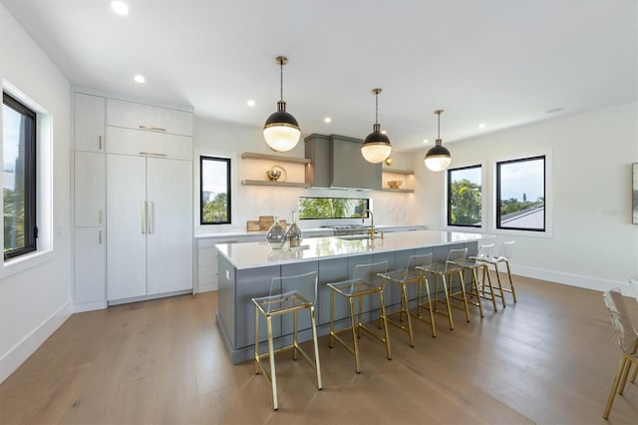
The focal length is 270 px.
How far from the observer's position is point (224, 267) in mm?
2502

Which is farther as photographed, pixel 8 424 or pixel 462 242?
pixel 462 242

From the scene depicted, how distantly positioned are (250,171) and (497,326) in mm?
4239

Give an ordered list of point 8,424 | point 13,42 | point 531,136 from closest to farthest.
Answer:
1. point 8,424
2. point 13,42
3. point 531,136

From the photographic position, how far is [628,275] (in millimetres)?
3766

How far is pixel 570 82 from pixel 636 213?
7.16 feet

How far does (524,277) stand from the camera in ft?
15.4

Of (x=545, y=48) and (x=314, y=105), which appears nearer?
(x=545, y=48)

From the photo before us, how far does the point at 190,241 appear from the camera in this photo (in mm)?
3883

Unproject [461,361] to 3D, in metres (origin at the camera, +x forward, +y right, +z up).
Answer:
(2.20, 1.17, -1.23)

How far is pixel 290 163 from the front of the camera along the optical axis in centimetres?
523

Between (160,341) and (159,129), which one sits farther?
(159,129)

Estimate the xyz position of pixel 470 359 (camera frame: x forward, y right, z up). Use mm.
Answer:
(2234, 1264, -1231)

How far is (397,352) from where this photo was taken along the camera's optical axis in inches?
91.9

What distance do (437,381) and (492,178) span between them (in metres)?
4.50

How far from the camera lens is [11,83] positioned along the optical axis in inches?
81.7

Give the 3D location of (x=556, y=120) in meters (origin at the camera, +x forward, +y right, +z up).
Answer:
(4.36, 3.88, 1.50)

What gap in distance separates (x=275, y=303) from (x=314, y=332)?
361 millimetres

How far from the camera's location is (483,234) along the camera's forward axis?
5.32 metres

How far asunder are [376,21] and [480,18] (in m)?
0.79

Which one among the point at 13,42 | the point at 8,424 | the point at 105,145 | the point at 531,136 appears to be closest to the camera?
the point at 8,424

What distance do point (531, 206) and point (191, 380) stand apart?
18.7 feet

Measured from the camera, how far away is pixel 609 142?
3.89 m
